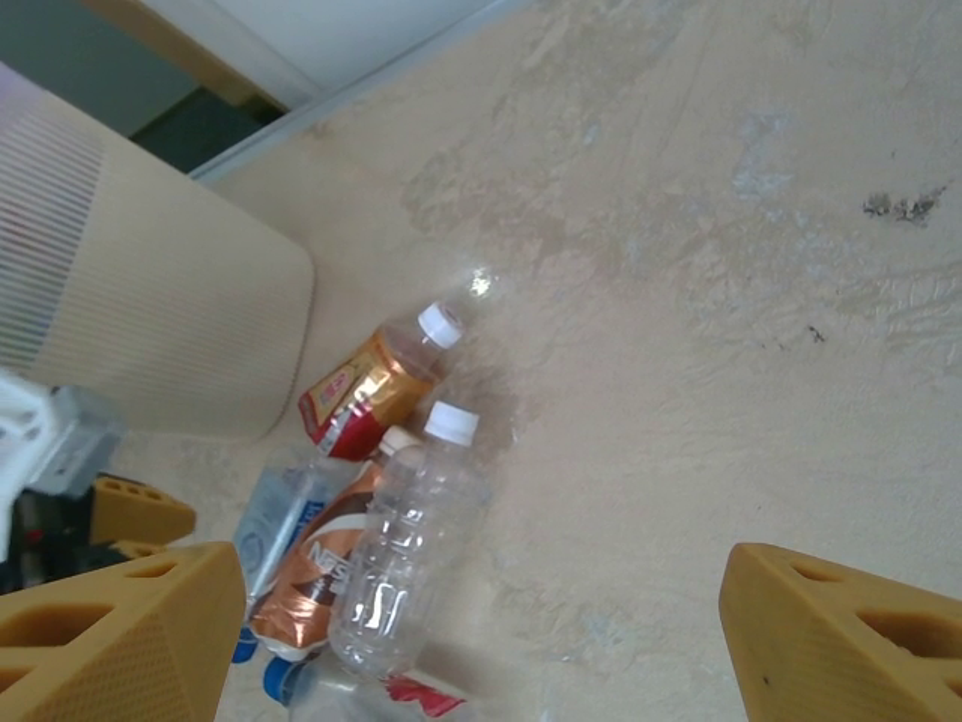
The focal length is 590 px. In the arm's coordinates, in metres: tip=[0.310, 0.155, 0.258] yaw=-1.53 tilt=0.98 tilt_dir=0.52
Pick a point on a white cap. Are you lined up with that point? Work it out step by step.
White cap: at (453, 424)
Where the gripper would land if lowered straight down: (774, 578)
Offset right in the image ≈ -0.160 m
Offset up in the image ≈ 0.090 m
Image right, in the arm's axes = (cos(yaw), sin(yaw)) = (cos(-1.53), sin(-1.53)) = (0.041, -0.999)
Image up, in the arm's axes = (-sin(yaw), cos(yaw)) = (0.999, 0.041)
Move = offset right × image right + offset up × image up = -0.160 × (0.041, -0.999) + 0.090 × (0.999, 0.041) = (0.083, 0.164) m
Goal = tip + move = (0.310, 0.155) + (0.083, 0.164) = (0.393, 0.319) m
Length of the move = √(0.083² + 0.164²) = 0.184 m
Lined up (within 0.02 m)? 0.184 ≥ 0.02, so no
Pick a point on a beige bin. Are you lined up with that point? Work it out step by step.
Beige bin: at (148, 294)
Where the gripper would land if lowered straight down: (774, 578)
Offset right in the image ≈ -0.350 m
Offset up in the image ≈ 0.188 m
Image right, in the arm's axes = (cos(yaw), sin(yaw)) = (cos(-1.53), sin(-1.53)) = (0.041, -0.999)
Image up, in the arm's axes = (-sin(yaw), cos(yaw)) = (0.999, 0.041)
Move = offset right × image right + offset up × image up = -0.350 × (0.041, -0.999) + 0.188 × (0.999, 0.041) = (0.173, 0.357) m
Goal = tip + move = (0.310, 0.155) + (0.173, 0.357) = (0.483, 0.512) m
Length of the move = √(0.173² + 0.357²) = 0.397 m
Lined up (within 0.02 m)? 0.397 ≥ 0.02, so no
